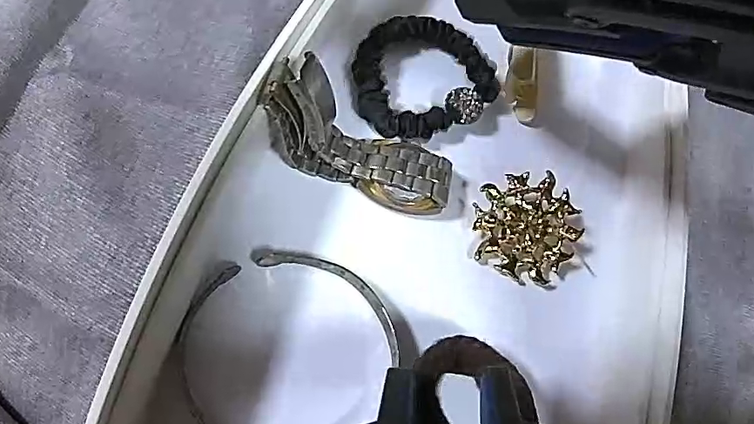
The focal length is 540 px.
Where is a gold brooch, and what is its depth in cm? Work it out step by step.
Pixel: (521, 228)
Edge pixels: (474, 231), (581, 227)
Size in the image = √((581 − 474)² + (231 − 227)²) = 107 px
Actual size ≈ 3.6 cm
Depth = focal length × actual size ÷ size in the image = 540 × 3.6 ÷ 107 = 18.2 cm
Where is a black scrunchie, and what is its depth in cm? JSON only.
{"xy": [406, 28], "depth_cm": 19.5}
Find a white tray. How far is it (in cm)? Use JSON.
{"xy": [290, 358], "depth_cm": 14.3}
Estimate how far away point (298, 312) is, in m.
0.149
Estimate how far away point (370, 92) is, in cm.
17.8
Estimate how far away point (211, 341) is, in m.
0.138
